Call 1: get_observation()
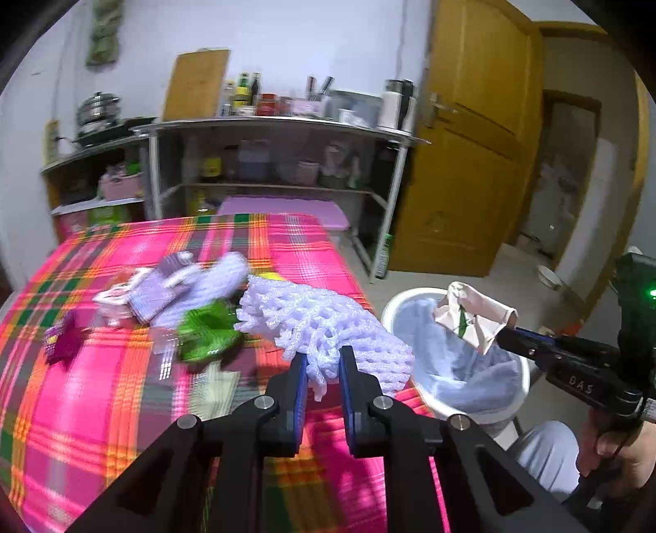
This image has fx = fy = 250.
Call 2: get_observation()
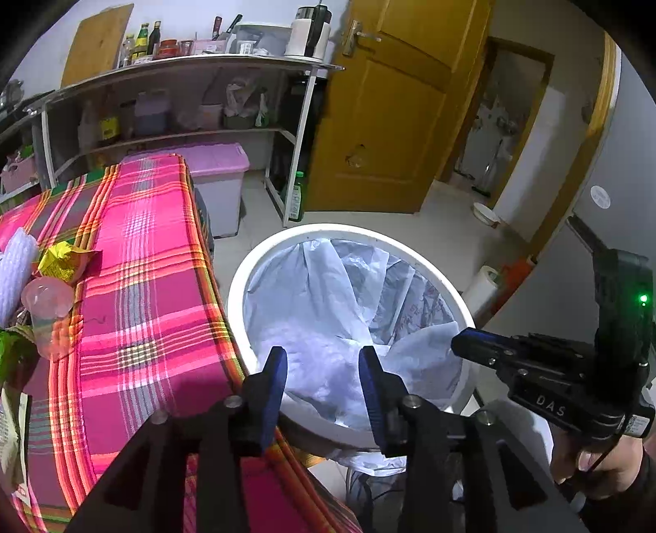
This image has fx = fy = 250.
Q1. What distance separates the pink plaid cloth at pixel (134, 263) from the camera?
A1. 15.8 centimetres

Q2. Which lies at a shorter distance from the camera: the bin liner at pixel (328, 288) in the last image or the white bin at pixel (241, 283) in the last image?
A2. the white bin

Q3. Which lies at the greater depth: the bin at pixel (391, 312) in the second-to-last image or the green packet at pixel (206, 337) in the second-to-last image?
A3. the bin

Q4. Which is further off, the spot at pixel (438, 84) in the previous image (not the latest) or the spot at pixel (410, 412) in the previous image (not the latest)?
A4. the spot at pixel (438, 84) in the previous image (not the latest)

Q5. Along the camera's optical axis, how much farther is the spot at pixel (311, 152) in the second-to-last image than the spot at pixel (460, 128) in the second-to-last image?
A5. 30.7 centimetres

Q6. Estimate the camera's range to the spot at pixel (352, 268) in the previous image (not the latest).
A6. 136.5 centimetres

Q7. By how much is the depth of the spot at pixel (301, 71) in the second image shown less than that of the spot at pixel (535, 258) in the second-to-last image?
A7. 121.9 centimetres

